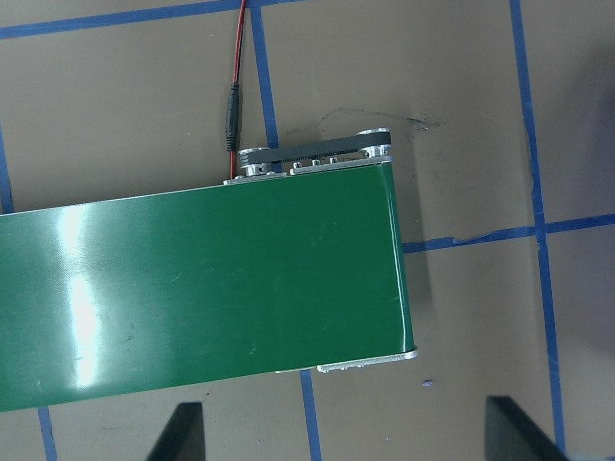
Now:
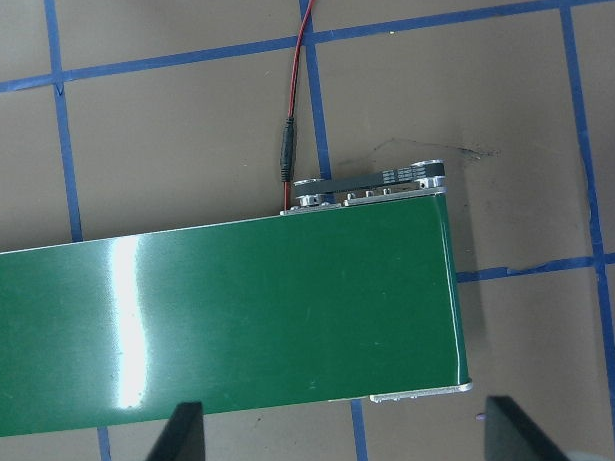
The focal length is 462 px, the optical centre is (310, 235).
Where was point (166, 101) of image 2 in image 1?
[102, 64]
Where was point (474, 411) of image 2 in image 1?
[420, 378]
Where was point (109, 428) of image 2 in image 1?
[50, 408]
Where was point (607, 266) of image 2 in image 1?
[548, 235]
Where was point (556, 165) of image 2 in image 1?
[501, 136]
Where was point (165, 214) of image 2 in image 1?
[104, 185]
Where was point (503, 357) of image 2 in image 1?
[448, 325]
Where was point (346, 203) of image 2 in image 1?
[292, 172]
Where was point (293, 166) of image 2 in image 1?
[239, 134]
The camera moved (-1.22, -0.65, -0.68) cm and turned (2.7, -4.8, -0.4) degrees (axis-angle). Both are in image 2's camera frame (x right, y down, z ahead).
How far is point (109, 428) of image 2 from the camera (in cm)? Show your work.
Match in image 1: (50, 408)
Lens distortion: small
With the camera's turn undone = (50, 408) rotated by (-2.7, 4.8, 0.4) degrees = (93, 424)
Parallax in x = 93 - 109 = -16 px
Pixels from centre = 93 - 310 = -217 px
Depth = (focal length · move right - pixels from centre · move ahead) / parallax = (462 · (-1.22) - (-217) · (-0.68)) / (-16) = (-563.64 - 147.56) / (-16) = -711.2 / (-16) = 44.5 cm
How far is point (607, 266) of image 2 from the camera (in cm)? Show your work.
Match in image 1: (548, 235)
Lens distortion: small
With the camera's turn undone = (548, 235) rotated by (-2.7, 4.8, 0.4) degrees = (600, 259)
Parallax in x = 600 - 607 = -7 px, too small to triangulate
Depth by eye ≈ 42.5 cm
